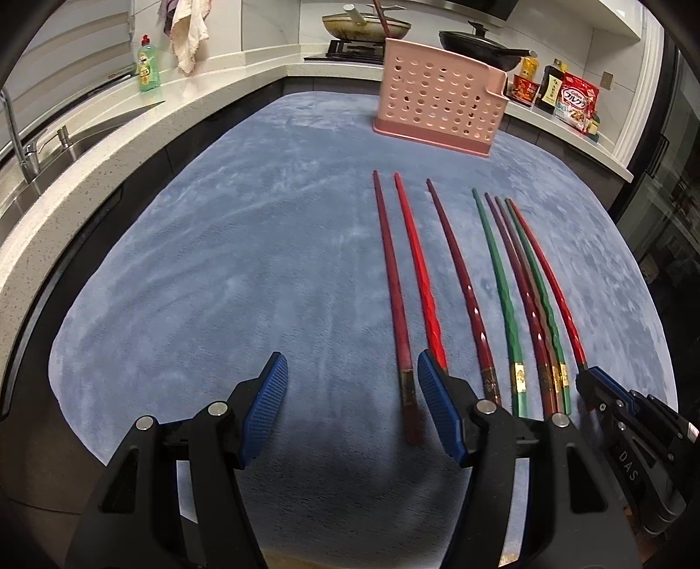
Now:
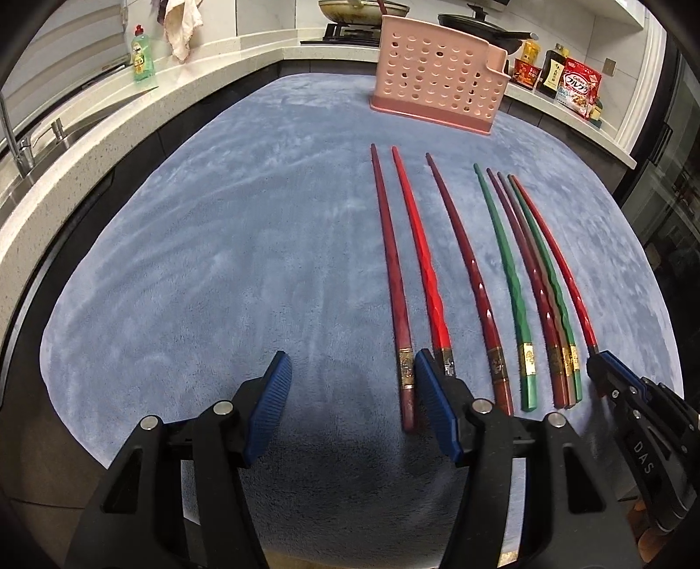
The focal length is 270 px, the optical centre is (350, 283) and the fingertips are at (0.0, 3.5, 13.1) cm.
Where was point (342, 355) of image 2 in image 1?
[349, 375]
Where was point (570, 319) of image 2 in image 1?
[561, 339]
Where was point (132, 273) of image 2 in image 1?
[146, 292]
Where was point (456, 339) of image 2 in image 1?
[452, 360]
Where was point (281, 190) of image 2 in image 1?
[290, 216]
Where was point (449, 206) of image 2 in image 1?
[448, 233]
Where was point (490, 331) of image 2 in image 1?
[484, 352]
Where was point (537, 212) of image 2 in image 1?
[531, 235]
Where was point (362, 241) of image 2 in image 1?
[367, 269]
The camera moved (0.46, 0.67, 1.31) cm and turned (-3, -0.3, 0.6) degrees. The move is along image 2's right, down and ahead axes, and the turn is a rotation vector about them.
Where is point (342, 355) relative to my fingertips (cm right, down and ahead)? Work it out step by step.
Same point in image 1: (349, 375)
Lens distortion: small
Corrected for the turn = (349, 375) rotated by (3, 0.3, -0.6) degrees = (351, 359)
Shift in x = 351 - 342 = 9 px, too small to triangulate
Depth: about 12.7 cm
Right of the camera = (x - centre x) * depth / focal length = (342 - 350) * 12.7 / 270 = -0.4 cm
Down from the camera = (y - centre y) * depth / focal length = (355 - 283) * 12.7 / 270 = 3.4 cm
From the fingertips = (right, down, depth) - fingertips = (-0.4, 3.4, 12.7) - (0.0, 3.5, 13.1) = (-0.4, -0.1, -0.4) cm
Between the fingers? yes
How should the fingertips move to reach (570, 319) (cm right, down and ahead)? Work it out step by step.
Same point in image 1: (561, 339)
Lens distortion: too large to triangulate
Depth: about 15.0 cm
Right of the camera: about 16.4 cm
Down from the camera: about 2.7 cm
From the fingertips = (right, down, depth) - fingertips = (16.4, 2.7, 15.0) - (0.0, 3.5, 13.1) = (16.4, -0.8, 1.9) cm
Between the fingers? no
